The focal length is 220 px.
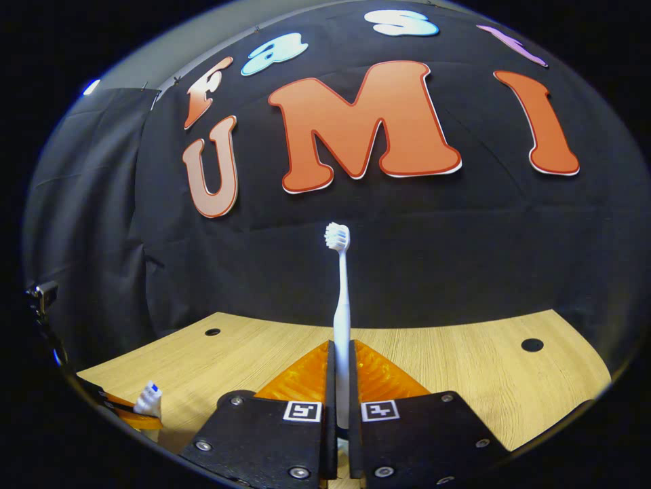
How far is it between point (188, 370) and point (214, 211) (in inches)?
19.42

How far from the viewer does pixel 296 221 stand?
18.44 inches

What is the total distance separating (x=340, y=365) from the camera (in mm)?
119

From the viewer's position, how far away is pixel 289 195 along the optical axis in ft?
1.487

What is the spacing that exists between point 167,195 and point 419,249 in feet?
2.871

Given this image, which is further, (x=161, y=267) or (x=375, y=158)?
(x=161, y=267)

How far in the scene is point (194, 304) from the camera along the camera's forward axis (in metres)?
0.715

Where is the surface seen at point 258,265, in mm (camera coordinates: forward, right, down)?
(559, -178, 61)

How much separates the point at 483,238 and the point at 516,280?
0.469ft

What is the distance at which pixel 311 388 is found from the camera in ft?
0.274

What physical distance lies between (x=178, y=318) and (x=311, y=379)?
0.867m

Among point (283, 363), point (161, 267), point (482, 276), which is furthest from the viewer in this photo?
point (161, 267)

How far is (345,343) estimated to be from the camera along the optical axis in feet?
0.446

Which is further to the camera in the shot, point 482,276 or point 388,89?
point 482,276

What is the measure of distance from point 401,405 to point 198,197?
0.725 m

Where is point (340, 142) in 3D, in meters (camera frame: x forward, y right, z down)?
(0.369, 0.025, -0.218)

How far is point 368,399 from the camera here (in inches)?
2.82

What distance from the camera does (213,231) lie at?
0.596 meters

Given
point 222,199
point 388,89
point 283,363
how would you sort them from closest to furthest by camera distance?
point 388,89
point 283,363
point 222,199

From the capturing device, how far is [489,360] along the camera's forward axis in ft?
0.830

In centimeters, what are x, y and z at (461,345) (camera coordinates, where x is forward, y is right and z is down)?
(33.2, 27.2, 23.1)

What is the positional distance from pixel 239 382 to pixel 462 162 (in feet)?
2.069

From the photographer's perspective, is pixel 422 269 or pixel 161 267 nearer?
pixel 422 269
